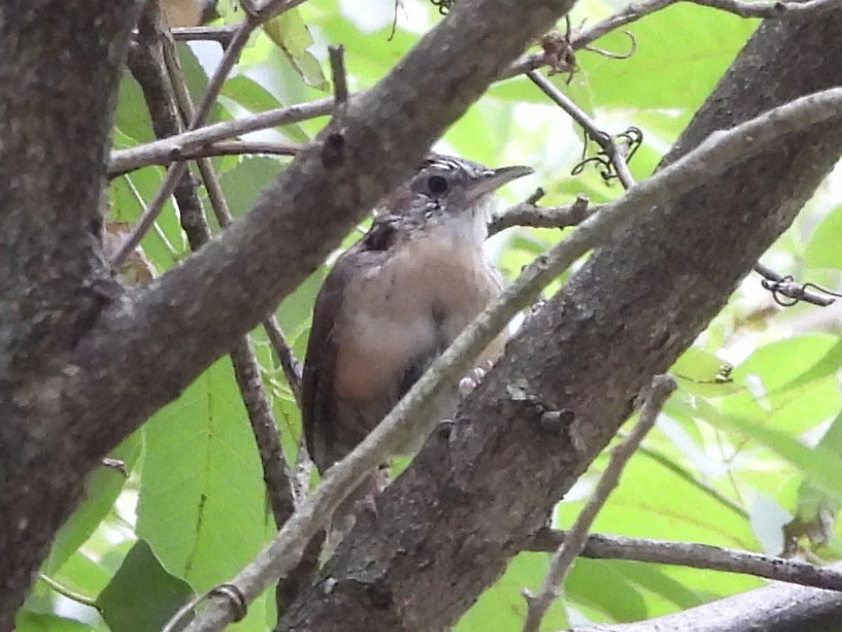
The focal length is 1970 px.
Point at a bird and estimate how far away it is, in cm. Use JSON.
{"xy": [398, 304], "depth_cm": 58.8}
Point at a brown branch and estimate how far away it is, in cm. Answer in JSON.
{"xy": [242, 346], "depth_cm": 48.7}
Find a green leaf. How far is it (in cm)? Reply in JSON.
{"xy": [93, 505], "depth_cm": 49.4}
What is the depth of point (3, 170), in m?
0.38
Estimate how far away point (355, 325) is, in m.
0.59
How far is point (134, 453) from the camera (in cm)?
51.1
